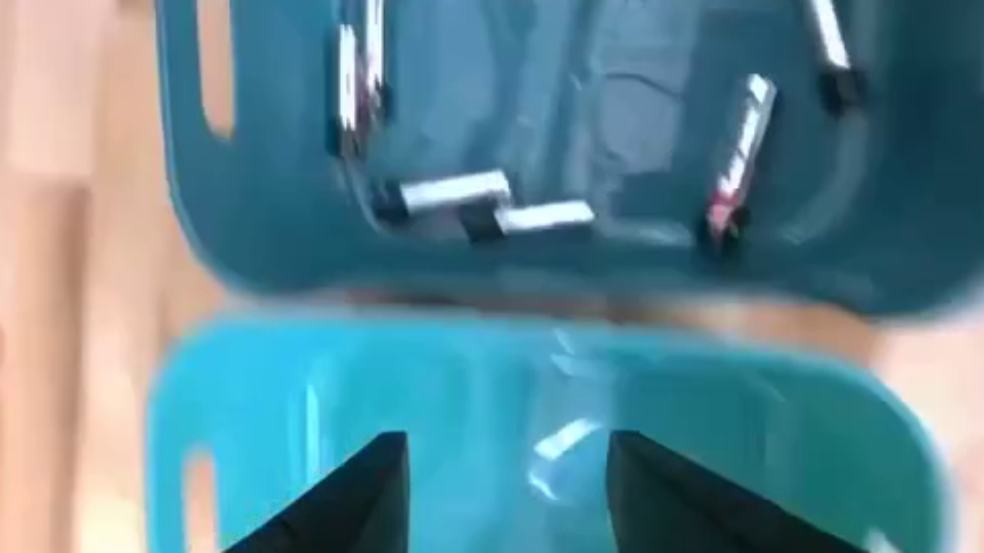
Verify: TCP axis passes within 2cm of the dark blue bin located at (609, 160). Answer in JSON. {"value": false}
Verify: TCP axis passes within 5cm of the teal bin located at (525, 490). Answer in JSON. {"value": false}
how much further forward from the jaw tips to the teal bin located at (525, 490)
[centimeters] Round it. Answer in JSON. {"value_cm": 12}
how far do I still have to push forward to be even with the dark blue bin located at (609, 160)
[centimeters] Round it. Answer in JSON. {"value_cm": 14}
